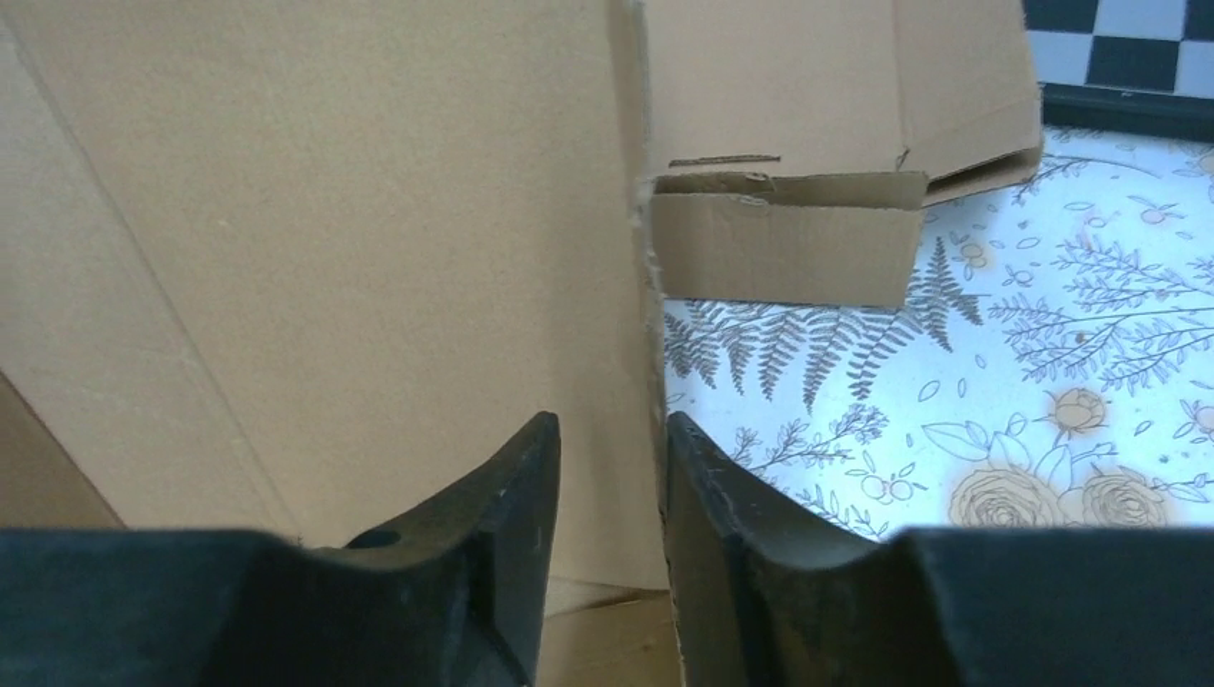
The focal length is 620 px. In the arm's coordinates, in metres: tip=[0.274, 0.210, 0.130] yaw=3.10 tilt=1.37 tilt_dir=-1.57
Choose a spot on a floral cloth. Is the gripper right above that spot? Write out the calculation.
Floral cloth: pixel (1001, 407)
Spot straight below the gripper: (679, 534)
Error right in the image ~ 0.135 m
Error up in the image ~ 0.045 m
Image right, in the arm's axes = (cos(yaw), sin(yaw)) = (cos(3.10), sin(3.10)) = (-0.999, 0.042)
Image up, in the arm's axes = (-sin(yaw), cos(yaw)) = (-0.042, -0.999)
Move = error right * image right + error up * image up = 0.135 * (-0.999, 0.042) + 0.045 * (-0.042, -0.999) = (-0.137, -0.039) m
Goal = tip + move = (0.274, 0.210) + (-0.137, -0.039) = (0.137, 0.171) m
Length of the move = sqrt((-0.137)**2 + (-0.039)**2) = 0.142 m
Lined up (within 0.02 m)? 0.142 >= 0.02, so no
